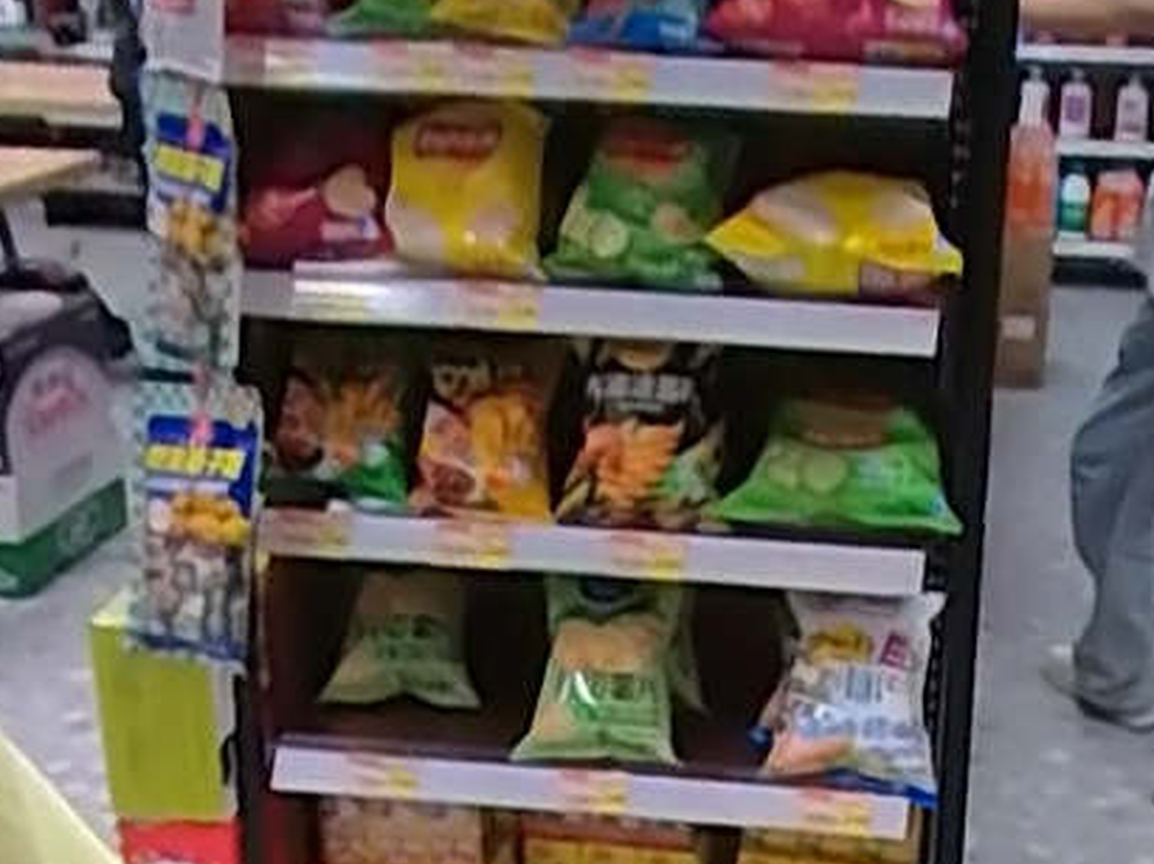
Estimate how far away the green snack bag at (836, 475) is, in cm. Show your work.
Edge pixels: (711, 509), (960, 524)
Real size: about 22.5 cm
Apparent size = sqrt((960 - 711)^2 + (524 - 509)^2) = 249 px
Focal length: about 1730 px
Distance = focal length * real size / apparent size = 1730 * 22.5 / 249 = 156.3 cm
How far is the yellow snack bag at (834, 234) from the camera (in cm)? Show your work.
Edge pixels: (705, 240), (958, 251)
Real size: about 22.2 cm
Apparent size = sqrt((958 - 705)^2 + (251 - 240)^2) = 253 px
Distance = focal length * real size / apparent size = 1730 * 22.2 / 253 = 151.8 cm
